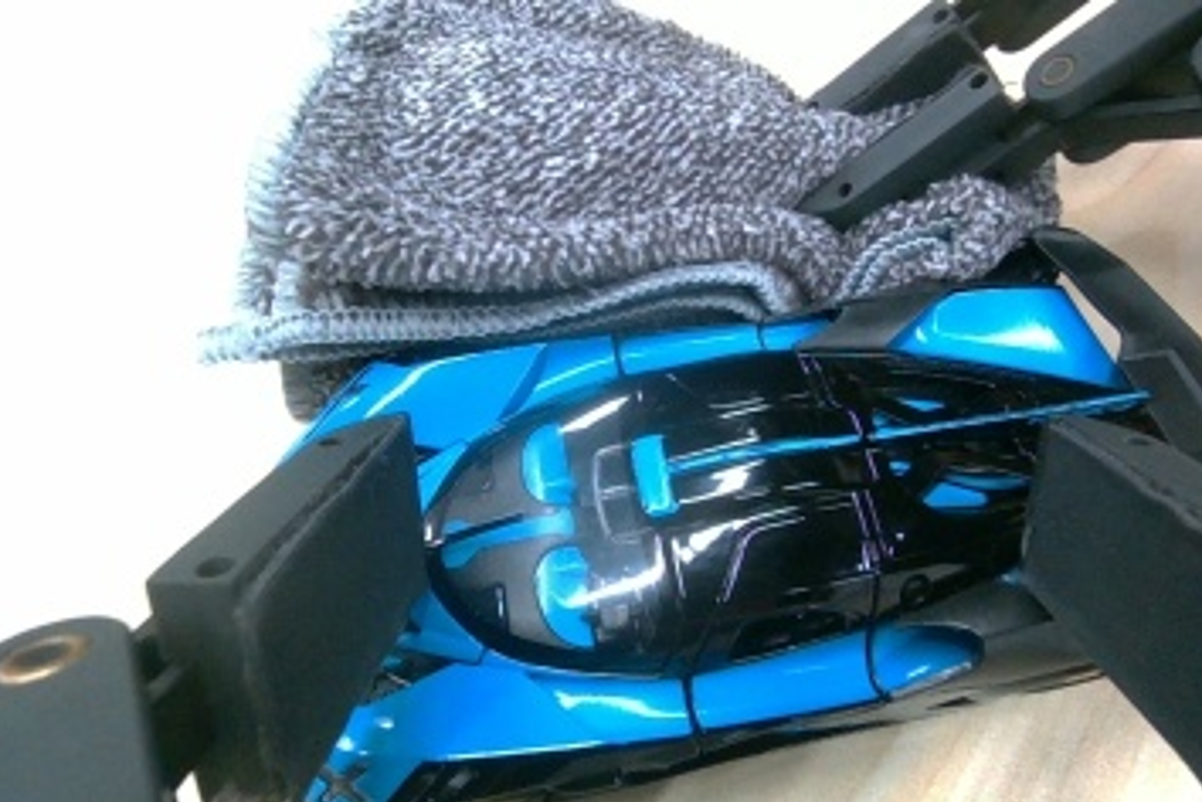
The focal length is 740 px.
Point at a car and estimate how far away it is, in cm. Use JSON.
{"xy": [724, 497], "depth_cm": 9.4}
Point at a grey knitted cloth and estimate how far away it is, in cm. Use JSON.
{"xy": [538, 171], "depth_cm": 11.9}
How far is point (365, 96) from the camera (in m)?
0.12
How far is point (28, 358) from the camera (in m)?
0.14
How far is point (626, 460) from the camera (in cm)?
9.9
